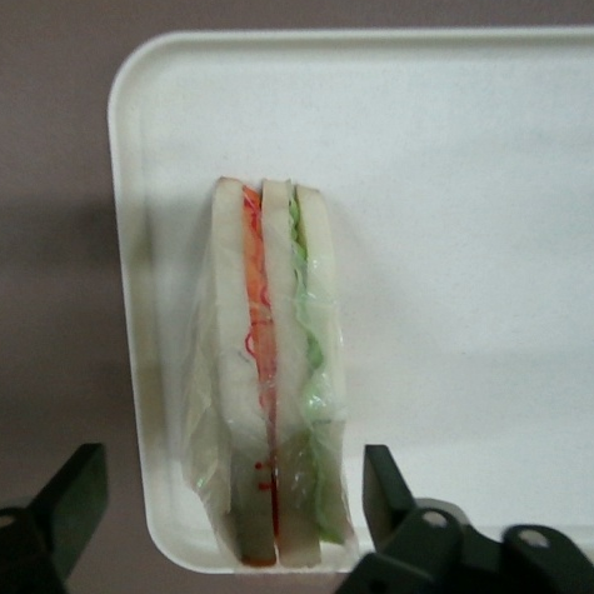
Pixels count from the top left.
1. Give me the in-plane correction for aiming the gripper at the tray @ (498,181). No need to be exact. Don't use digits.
eleven centimetres right and ten centimetres up
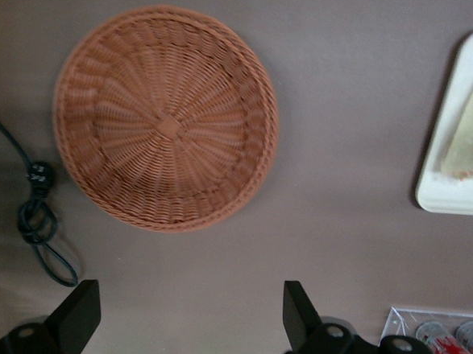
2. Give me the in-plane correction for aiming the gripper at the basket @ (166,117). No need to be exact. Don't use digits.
six centimetres left and ten centimetres up
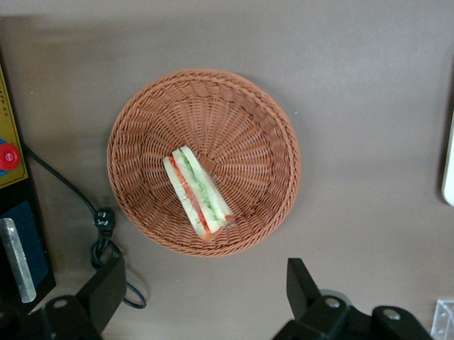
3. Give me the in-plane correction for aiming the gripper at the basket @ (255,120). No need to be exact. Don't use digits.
six centimetres right and nine centimetres up
